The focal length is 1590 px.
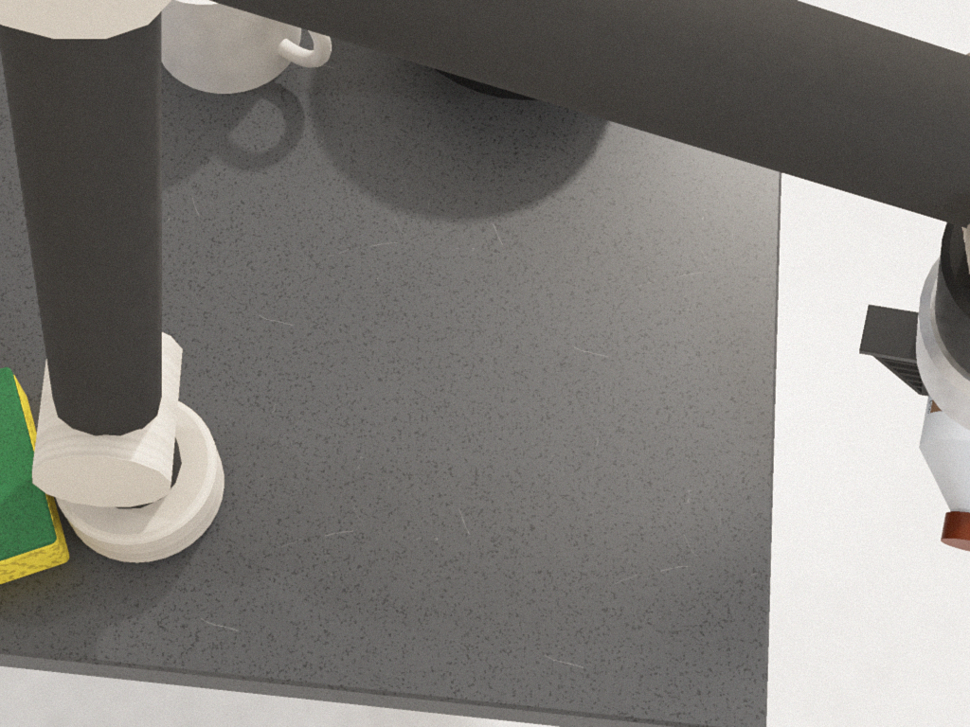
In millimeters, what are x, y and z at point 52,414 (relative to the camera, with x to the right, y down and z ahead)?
(-198, 23, 728)

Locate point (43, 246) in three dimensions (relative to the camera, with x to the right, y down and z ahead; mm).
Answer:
(-161, -43, 578)

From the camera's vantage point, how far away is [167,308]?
89.1 centimetres

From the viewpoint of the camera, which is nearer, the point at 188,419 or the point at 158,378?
the point at 158,378

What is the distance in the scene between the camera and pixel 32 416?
0.860 meters

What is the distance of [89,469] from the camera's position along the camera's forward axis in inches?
28.61

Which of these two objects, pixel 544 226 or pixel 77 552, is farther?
pixel 544 226

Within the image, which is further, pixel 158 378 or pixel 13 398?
pixel 13 398

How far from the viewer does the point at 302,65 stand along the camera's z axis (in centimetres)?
94.0

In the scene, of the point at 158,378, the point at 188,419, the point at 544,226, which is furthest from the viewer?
the point at 544,226

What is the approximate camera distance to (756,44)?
442 mm

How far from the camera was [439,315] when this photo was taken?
89.1 centimetres

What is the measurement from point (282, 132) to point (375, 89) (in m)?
0.063

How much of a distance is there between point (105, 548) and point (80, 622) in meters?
0.040

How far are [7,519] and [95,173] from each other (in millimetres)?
326

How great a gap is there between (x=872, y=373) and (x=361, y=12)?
1.435 meters

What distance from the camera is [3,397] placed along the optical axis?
82.6 cm

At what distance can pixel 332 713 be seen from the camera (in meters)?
1.606

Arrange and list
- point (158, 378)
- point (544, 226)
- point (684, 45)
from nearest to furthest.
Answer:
point (684, 45) < point (158, 378) < point (544, 226)

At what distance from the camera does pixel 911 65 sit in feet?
1.486

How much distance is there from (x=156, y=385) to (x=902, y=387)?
123.1cm

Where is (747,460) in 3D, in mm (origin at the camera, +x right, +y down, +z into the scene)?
(142, 52, 854)

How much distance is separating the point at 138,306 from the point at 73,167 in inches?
4.31
